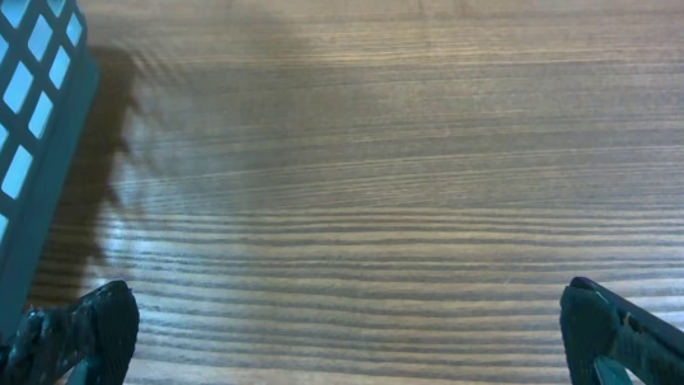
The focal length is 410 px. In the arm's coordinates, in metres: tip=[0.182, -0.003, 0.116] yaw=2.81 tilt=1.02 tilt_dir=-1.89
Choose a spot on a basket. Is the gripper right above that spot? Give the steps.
Basket: pixel (20, 79)
Where the gripper would land: (349, 363)
Offset right in the image: about -0.170 m
Offset up in the image: about 0.120 m
Image right, in the arm's axes = (cos(yaw), sin(yaw)) = (cos(2.81), sin(2.81)) = (-0.946, 0.326)
Image up, in the arm's axes = (-sin(yaw), cos(yaw)) = (-0.326, -0.946)
Move = offset right * image right + offset up * image up = -0.170 * (-0.946, 0.326) + 0.120 * (-0.326, -0.946) = (0.122, -0.169) m
New position = tip + move = (0.182, -0.003) + (0.122, -0.169) = (0.304, -0.172) m
Distance to move = sqrt(0.122^2 + (-0.169)^2) = 0.208 m
Lined up (within 0.02 m)? 0.208 >= 0.02, so no
